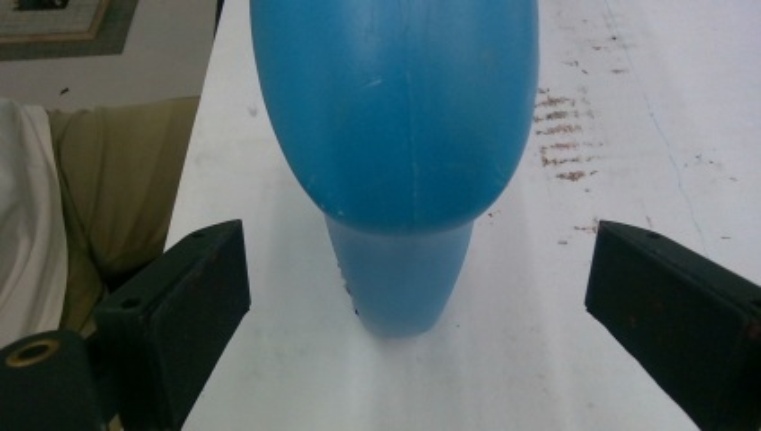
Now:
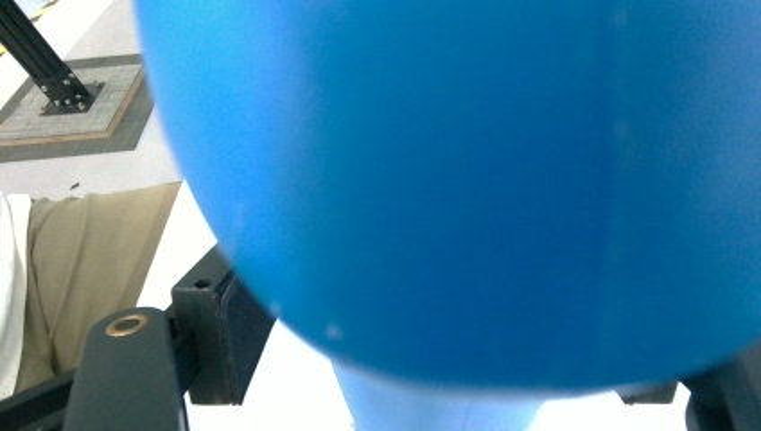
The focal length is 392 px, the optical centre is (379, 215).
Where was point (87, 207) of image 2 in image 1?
[101, 120]
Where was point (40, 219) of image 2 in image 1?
[60, 131]
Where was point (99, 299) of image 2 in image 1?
[123, 204]
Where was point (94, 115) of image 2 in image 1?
[73, 13]
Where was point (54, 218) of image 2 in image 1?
[73, 130]
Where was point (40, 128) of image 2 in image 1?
[16, 25]
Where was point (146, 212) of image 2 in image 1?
[156, 127]
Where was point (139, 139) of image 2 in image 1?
[124, 42]
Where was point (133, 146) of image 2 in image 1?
[120, 49]
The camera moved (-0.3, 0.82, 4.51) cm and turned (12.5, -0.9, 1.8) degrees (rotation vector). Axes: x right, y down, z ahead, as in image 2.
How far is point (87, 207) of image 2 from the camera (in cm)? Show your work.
Same point in image 1: (101, 120)
Lens distortion: small
Corrected for the turn = (101, 120) rotated by (-12.5, 0.9, -1.8) degrees = (116, 216)
Shift in x = 116 - 87 = 29 px
Pixels from centre = 116 - 379 = -263 px
Depth = (focal length * move right - pixels from centre * move ahead) / shift = (392 * (-0.3) - (-263) * 4.51) / 29 = (-117.6 - (-1186.13)) / 29 = 1068.53 / 29 = 36.8 cm
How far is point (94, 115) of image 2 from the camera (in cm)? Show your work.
Same point in image 1: (73, 13)
Lens distortion: small
Corrected for the turn = (73, 13) rotated by (-12.5, 0.9, -1.8) degrees = (102, 122)
Shift in x = 102 - 94 = 8 px, too small to triangulate
Depth by eye: about 128.2 cm
